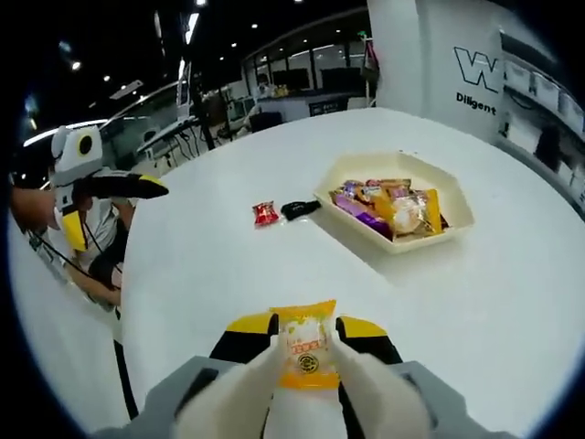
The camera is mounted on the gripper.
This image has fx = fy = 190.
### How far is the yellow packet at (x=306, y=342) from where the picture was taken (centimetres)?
Around 12.1 centimetres

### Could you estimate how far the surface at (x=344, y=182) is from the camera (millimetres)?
Around 276 millimetres

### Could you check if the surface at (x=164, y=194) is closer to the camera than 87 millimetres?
No

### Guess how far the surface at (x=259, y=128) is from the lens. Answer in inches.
Around 94.3 inches

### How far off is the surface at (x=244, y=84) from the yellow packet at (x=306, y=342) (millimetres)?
Around 5830 millimetres

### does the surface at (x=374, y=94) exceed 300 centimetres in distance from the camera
No

